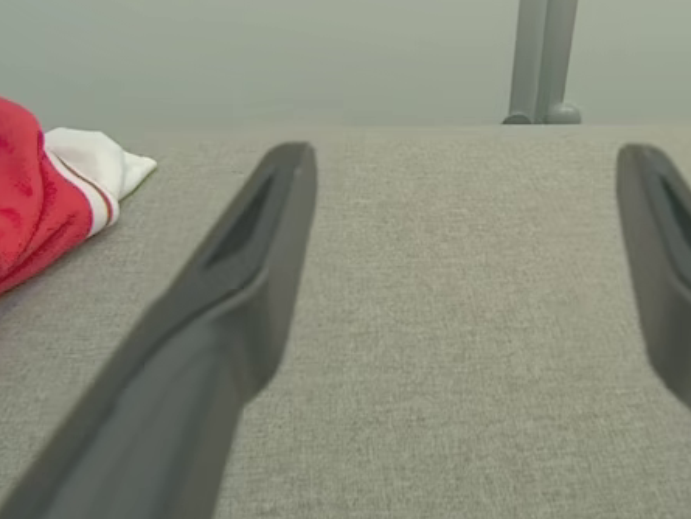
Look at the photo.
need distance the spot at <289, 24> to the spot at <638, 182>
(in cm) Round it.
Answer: 73 cm
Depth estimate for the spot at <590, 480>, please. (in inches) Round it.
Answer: 11 in
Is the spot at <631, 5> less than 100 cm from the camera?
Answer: yep
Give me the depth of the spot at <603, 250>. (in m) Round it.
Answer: 0.37 m
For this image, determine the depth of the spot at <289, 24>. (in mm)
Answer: 775 mm
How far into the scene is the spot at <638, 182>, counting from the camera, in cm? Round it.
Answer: 9 cm
